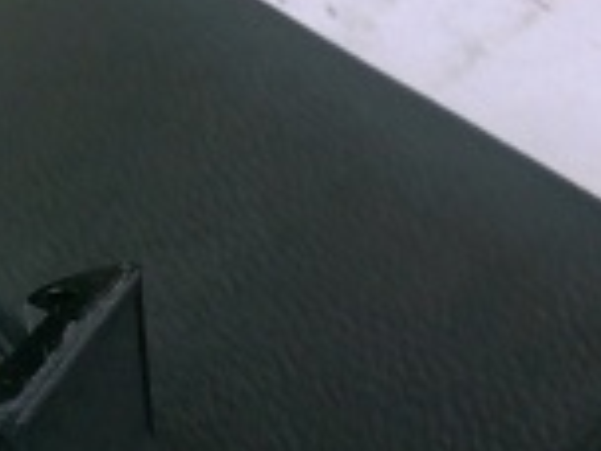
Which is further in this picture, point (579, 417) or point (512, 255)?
point (512, 255)

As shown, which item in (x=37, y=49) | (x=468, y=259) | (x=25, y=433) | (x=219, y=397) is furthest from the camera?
(x=37, y=49)

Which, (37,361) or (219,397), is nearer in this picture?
(37,361)

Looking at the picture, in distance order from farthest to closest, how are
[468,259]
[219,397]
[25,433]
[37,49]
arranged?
[37,49]
[468,259]
[219,397]
[25,433]

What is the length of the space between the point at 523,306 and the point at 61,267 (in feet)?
0.26

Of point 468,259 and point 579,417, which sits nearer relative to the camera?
point 579,417

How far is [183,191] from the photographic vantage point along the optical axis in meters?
0.16

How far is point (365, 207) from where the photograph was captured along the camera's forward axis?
0.16m

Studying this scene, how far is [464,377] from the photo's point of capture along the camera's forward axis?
5.33 inches

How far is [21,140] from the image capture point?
0.17 meters

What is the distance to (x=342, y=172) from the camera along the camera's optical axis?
16.4 centimetres

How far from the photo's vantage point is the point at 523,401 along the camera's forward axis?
132 mm

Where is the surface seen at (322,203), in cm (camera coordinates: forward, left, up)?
(16.0, -0.4, 0.4)

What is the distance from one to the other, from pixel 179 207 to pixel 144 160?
0.56 inches

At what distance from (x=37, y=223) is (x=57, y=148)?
0.02m

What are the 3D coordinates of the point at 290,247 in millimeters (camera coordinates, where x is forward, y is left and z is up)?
(153, 2, -4)

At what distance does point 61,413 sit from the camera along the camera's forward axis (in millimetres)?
78

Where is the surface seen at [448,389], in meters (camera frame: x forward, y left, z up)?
(0.134, -0.024, -0.026)

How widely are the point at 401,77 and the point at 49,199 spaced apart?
8.6 cm

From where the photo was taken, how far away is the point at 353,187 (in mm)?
162

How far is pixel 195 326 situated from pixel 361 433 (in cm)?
3.1

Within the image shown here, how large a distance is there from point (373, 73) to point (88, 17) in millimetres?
65

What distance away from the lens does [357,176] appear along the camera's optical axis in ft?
0.54
